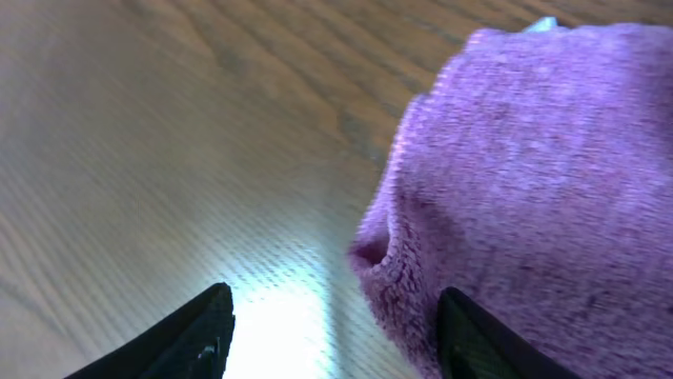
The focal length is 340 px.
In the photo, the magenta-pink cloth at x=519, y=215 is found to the right of the gripper.
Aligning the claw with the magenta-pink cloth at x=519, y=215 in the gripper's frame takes 5.5 cm to the right and 2.2 cm up.
